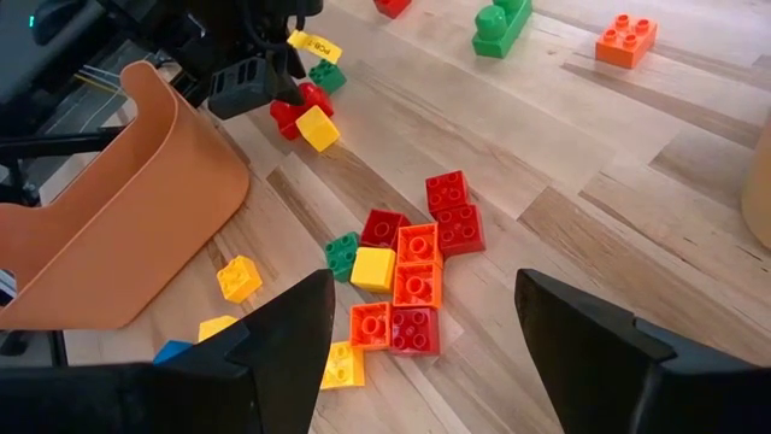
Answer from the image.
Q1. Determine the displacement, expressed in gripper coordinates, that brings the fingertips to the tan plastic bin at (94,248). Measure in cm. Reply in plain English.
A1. You'd move 27.5 cm left, 9.1 cm down and 21.4 cm forward.

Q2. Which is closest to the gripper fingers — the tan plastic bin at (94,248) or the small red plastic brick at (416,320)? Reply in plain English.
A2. The small red plastic brick is the closer one.

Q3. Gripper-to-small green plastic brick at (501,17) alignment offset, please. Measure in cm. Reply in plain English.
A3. Correction is 8.7 cm right and 10.2 cm up.

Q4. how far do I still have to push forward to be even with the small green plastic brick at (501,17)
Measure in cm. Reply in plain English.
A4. 29.7 cm forward.

